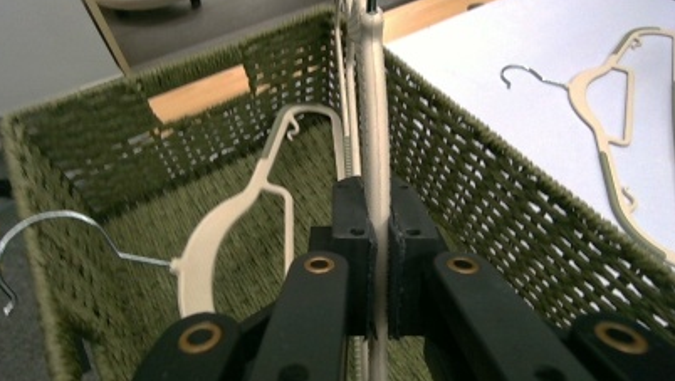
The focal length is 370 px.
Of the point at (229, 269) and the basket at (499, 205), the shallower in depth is the basket at (499, 205).
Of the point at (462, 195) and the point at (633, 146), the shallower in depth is the point at (462, 195).
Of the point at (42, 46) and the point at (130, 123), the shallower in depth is the point at (130, 123).
